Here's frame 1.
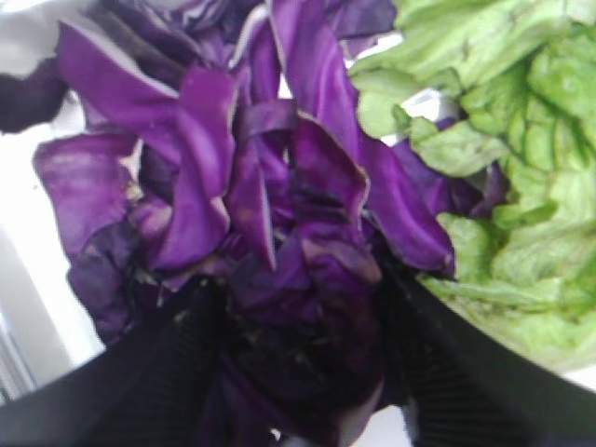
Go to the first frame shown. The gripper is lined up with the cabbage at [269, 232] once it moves 1 centimeter to the left and 2 centimeters up.
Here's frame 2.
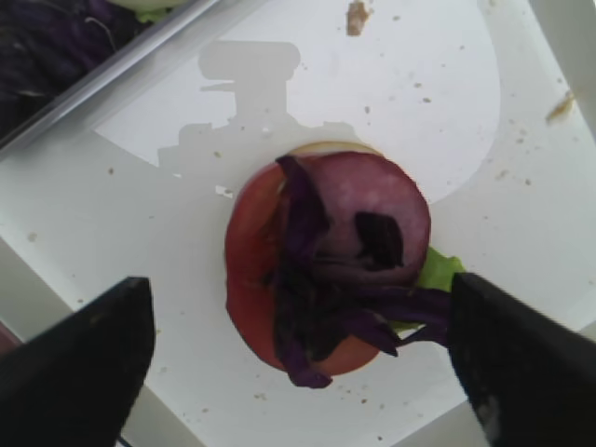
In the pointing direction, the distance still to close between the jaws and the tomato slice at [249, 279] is 5 centimeters.
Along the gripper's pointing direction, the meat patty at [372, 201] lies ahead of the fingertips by 5 centimeters.
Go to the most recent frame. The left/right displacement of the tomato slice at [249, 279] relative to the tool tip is 2 centimeters to the left.
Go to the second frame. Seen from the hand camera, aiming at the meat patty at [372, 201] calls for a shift up.
